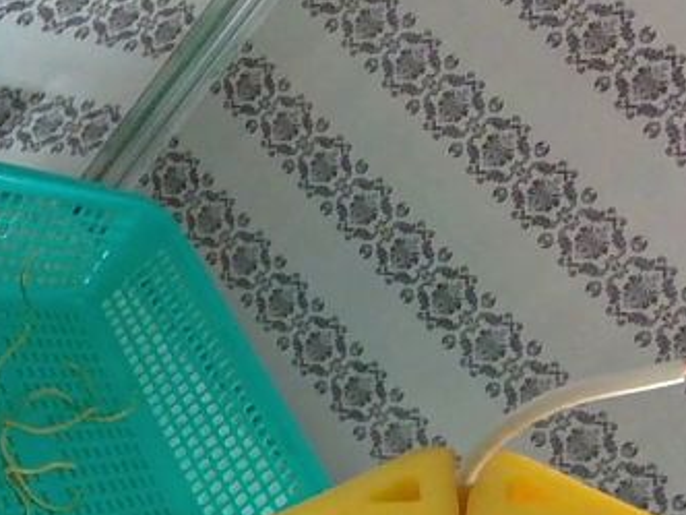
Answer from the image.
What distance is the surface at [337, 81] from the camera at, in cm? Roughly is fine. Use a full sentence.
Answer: Relative to the camera, the surface at [337, 81] sits at a depth of 80 centimetres.
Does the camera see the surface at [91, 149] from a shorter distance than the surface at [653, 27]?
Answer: no
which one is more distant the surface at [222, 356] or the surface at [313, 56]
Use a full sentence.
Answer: Given the surface at [222, 356] and the surface at [313, 56], the farther one from the lens is the surface at [313, 56].
